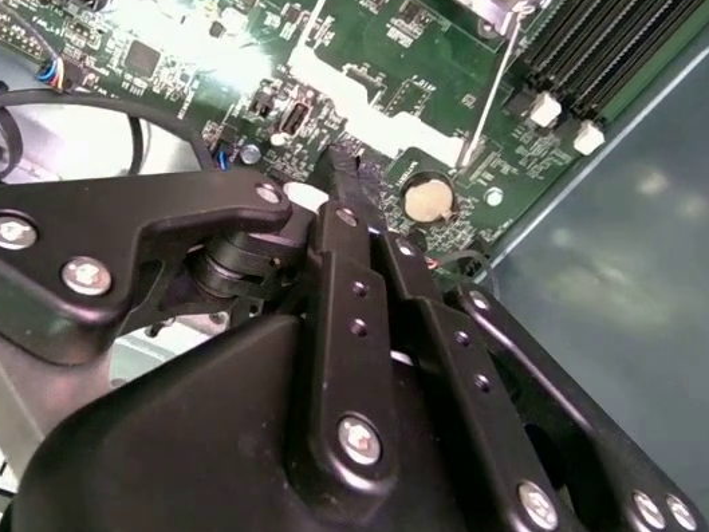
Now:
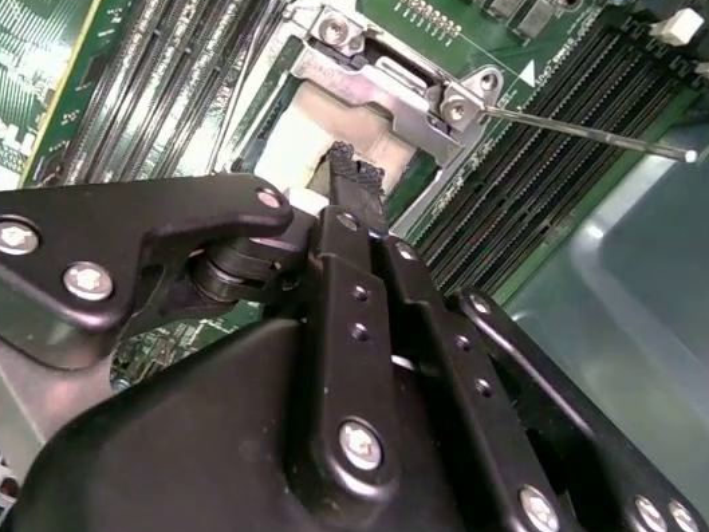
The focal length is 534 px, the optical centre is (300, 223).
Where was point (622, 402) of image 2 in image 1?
out of view
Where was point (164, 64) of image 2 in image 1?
out of view
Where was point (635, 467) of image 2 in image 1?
on the gripper
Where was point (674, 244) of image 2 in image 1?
out of view
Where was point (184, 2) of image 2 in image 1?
out of view
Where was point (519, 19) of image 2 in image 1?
out of view
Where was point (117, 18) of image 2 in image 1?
out of view
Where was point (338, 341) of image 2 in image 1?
on the gripper
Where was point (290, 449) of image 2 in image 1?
on the gripper
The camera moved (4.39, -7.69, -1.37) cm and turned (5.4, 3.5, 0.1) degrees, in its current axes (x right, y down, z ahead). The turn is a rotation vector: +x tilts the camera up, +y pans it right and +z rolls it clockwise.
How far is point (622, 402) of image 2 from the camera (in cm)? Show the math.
Same point in image 1: out of view, so can't triangulate
Estimated depth ≈ 14.8 cm
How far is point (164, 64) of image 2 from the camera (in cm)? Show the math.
Same point in image 1: out of view, so can't triangulate
Estimated depth ≈ 16.2 cm
